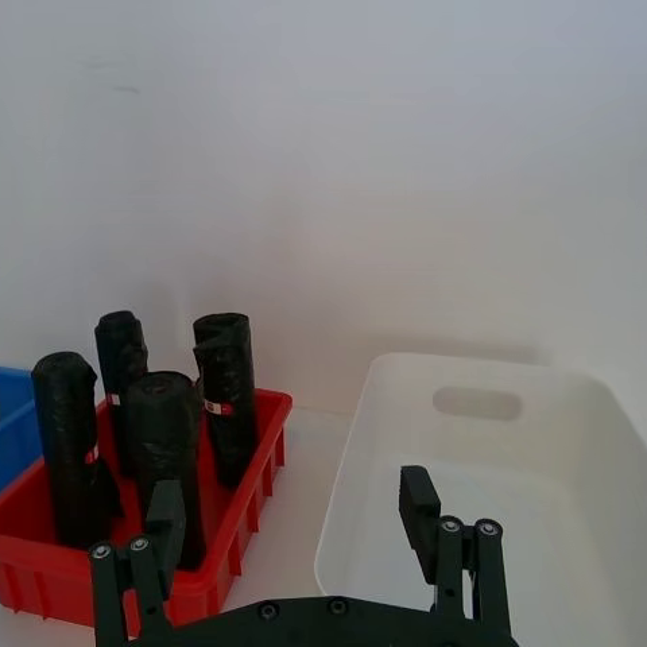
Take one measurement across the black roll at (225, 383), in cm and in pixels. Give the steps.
Actual span ≈ 15.8 cm
Endpoints: (220, 315), (233, 487)
Span in the image = √((233 - 220)² + (487 - 315)²) = 172 px
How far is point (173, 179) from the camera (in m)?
0.57
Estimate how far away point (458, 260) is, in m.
0.52
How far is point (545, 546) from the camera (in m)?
0.41
